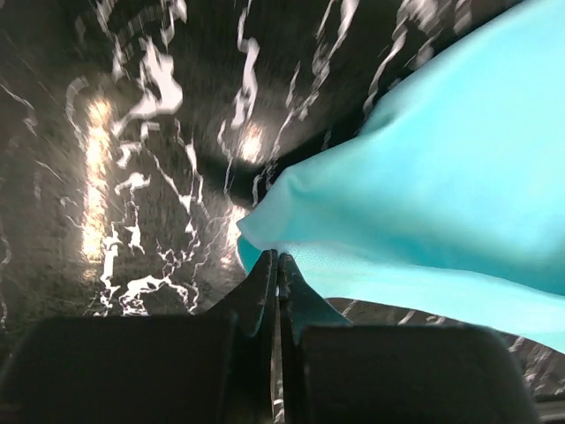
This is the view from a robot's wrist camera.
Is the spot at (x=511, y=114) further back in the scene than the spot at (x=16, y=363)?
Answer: Yes
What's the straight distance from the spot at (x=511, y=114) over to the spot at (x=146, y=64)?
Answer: 25.8 centimeters
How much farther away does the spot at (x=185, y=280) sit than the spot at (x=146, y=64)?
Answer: 5.6 centimeters
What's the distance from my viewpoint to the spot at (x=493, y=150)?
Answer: 25.4 centimeters
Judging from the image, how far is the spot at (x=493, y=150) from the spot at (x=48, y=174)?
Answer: 30.3 centimeters
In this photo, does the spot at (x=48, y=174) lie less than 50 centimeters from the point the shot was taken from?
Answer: Yes
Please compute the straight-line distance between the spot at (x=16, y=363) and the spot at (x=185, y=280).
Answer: 23.2 centimeters
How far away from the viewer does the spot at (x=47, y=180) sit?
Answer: 20.7 centimeters
